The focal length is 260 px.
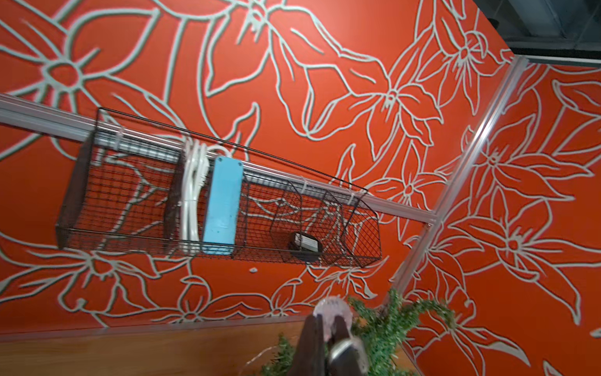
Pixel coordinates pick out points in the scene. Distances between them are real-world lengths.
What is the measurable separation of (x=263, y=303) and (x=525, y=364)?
0.700 meters

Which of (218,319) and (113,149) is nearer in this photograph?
(113,149)

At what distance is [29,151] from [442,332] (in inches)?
41.76

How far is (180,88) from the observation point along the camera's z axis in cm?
46.6

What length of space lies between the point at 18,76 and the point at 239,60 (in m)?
0.290

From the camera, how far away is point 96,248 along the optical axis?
0.407 metres

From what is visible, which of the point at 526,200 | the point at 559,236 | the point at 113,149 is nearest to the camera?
the point at 113,149

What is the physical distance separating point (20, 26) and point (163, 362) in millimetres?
562

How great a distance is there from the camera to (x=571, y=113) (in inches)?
24.00

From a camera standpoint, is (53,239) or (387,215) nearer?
(53,239)

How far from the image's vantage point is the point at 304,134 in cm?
59.2

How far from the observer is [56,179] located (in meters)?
0.457

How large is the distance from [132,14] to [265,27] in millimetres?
196

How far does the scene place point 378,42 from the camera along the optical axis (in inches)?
22.01

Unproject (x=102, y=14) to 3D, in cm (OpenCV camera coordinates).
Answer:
(-26.9, -22.4, 38.8)

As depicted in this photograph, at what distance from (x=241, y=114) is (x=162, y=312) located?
1.502ft

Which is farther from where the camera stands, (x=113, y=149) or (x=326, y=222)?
(x=326, y=222)

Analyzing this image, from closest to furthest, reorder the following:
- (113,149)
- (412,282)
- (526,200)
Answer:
(113,149) → (526,200) → (412,282)

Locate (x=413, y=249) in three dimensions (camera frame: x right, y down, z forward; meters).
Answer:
(0.421, 0.210, 0.933)

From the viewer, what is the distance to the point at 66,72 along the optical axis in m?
0.403

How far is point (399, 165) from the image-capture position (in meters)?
0.741

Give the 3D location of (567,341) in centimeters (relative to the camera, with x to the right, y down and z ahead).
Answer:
(63.0, 33.9, 55.9)

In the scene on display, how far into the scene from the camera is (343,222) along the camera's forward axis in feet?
2.439
